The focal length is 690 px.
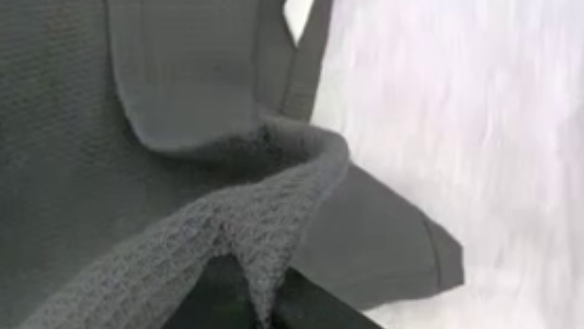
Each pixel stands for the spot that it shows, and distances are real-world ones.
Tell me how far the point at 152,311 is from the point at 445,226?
0.26 meters

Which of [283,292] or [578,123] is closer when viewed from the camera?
[283,292]

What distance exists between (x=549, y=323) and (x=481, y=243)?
0.170ft

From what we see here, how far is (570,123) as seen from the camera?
1.219ft

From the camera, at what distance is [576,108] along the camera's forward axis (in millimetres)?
374

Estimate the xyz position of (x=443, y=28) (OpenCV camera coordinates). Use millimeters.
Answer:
(73, -67, 356)

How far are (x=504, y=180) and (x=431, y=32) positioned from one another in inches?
3.21

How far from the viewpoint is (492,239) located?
1.147ft

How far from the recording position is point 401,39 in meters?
0.35

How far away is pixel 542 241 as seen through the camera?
1.174ft

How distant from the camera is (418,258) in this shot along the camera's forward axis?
0.32 metres

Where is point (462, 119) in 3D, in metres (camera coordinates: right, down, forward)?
(0.082, -0.022, 0.353)

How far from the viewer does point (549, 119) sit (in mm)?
368

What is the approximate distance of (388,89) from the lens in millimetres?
343

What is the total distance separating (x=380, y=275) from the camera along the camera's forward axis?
0.31 metres

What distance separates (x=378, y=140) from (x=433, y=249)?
0.06m

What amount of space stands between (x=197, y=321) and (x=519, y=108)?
1.028 feet

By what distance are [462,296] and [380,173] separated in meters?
0.07

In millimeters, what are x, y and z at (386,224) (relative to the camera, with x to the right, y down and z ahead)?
(41, 28, 321)

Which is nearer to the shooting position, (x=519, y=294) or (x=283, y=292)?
(x=283, y=292)
